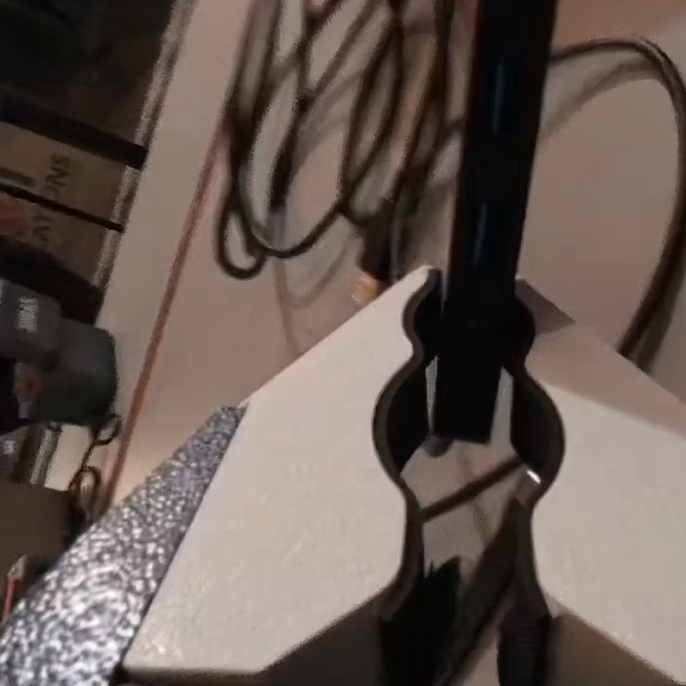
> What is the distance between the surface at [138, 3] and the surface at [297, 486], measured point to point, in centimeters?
435.0 cm
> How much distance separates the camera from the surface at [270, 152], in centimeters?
41.5 cm
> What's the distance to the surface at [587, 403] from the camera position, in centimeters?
9.2 cm
